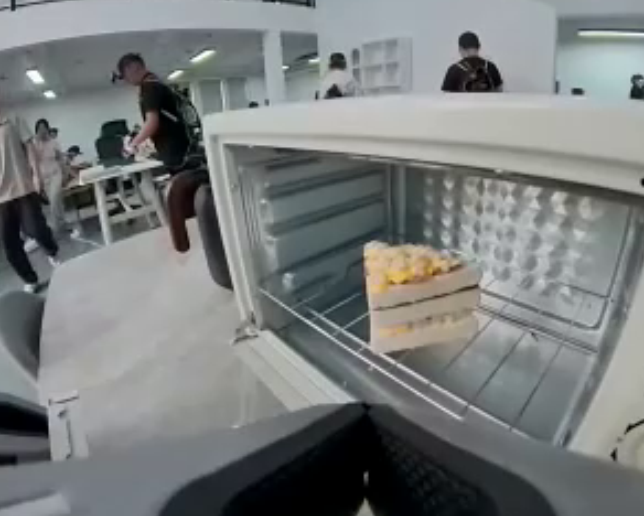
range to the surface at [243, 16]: 422.9 centimetres
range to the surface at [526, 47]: 261.9 centimetres
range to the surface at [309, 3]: 465.3 centimetres
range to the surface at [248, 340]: 40.4 centimetres
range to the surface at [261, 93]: 587.5 centimetres
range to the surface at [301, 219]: 37.5 centimetres
